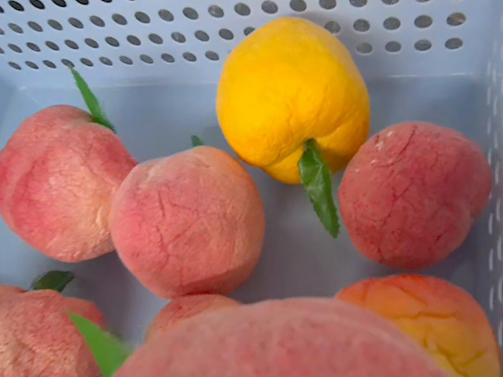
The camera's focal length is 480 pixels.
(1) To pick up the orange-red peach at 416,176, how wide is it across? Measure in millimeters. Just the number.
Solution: 51
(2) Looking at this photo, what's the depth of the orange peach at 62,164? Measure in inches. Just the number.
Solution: 8.7
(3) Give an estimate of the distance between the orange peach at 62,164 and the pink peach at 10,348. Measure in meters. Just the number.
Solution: 0.077
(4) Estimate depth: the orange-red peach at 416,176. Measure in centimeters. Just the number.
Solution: 17.5
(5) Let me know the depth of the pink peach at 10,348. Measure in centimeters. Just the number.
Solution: 19.7
